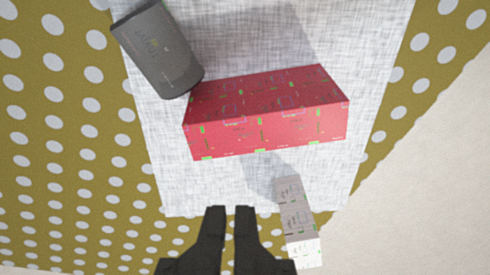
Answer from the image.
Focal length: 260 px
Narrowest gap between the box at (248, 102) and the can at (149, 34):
13 mm
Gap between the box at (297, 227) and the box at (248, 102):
174 mm
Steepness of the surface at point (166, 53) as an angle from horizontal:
27 degrees
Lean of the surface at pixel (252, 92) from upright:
0 degrees
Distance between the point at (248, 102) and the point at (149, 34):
140 mm
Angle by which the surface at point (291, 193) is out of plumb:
0 degrees
